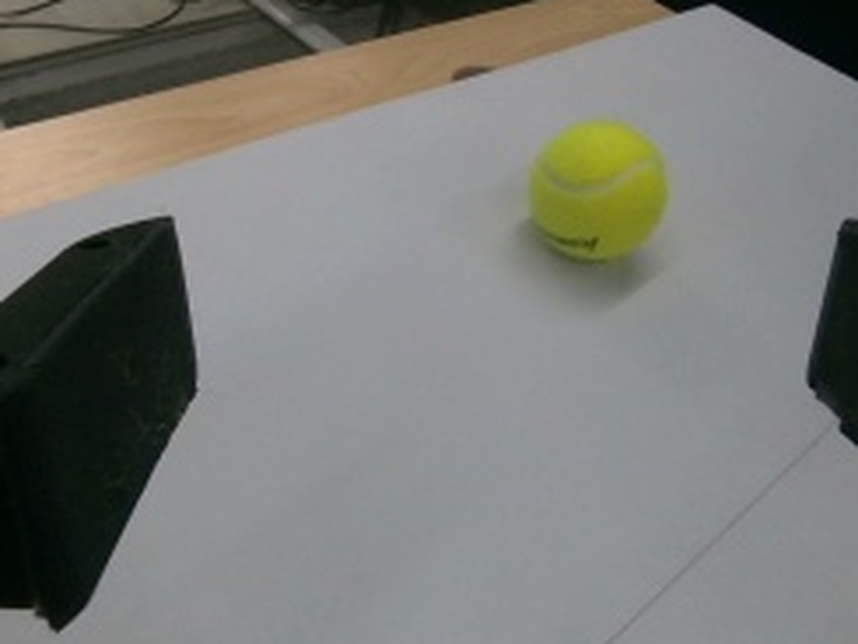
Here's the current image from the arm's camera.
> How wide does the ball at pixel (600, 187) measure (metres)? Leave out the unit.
0.062
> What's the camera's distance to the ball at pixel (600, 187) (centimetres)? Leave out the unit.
33.7
